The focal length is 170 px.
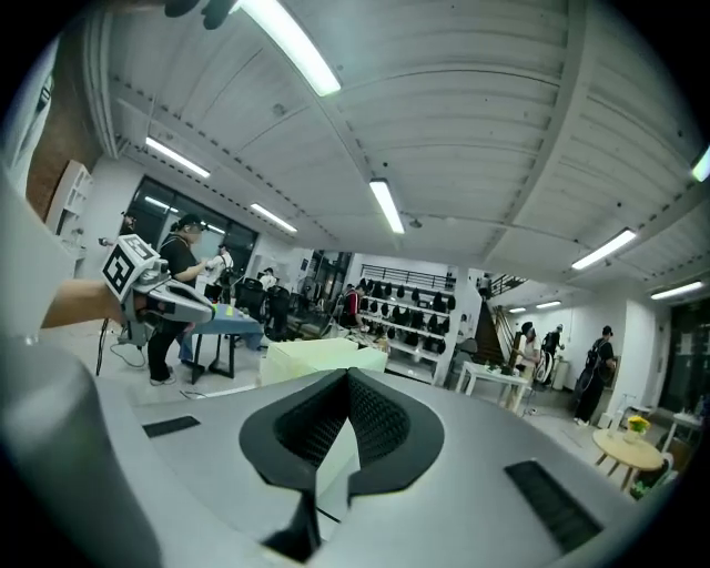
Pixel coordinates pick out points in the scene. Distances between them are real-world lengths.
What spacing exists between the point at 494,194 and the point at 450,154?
2.635ft

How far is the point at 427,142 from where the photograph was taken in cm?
127.3

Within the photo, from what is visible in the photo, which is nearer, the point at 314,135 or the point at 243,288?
the point at 314,135

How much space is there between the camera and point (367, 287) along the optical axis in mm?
3591

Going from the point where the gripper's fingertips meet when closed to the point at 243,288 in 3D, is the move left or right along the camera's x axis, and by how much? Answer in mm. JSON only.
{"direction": "left", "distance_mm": 1650}

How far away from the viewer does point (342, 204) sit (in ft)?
9.450

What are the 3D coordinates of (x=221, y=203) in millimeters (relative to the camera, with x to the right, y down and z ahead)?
(-3345, -2109, 3408)

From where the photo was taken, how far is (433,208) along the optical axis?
7.412ft

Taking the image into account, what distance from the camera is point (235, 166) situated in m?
2.028

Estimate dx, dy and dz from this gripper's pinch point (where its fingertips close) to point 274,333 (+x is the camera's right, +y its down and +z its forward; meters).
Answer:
(-1.153, 0.658, 2.231)

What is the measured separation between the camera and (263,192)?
2.603 meters

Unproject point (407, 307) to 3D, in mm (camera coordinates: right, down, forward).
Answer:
(1074, 427, 3148)

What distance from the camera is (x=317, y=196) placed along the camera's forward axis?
278.2cm

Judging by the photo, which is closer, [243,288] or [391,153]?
[391,153]

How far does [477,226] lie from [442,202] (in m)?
0.827

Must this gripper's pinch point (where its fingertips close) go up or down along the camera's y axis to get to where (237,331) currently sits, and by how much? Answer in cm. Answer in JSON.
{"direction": "down", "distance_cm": 40.0}

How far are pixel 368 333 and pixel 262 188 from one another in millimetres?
3479

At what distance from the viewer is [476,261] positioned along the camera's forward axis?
314.0cm

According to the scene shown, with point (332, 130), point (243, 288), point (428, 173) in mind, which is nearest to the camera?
point (332, 130)

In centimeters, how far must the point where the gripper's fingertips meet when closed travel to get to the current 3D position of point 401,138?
201.5

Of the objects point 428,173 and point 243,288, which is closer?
point 428,173

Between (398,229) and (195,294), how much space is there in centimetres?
264.3

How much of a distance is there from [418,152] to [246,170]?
2622mm

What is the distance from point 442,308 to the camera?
2923 millimetres

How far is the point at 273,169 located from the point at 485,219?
3.334 meters

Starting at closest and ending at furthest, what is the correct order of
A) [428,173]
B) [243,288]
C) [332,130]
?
[332,130], [428,173], [243,288]

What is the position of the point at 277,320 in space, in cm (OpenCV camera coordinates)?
(-109.7, 50.6, 234.1)
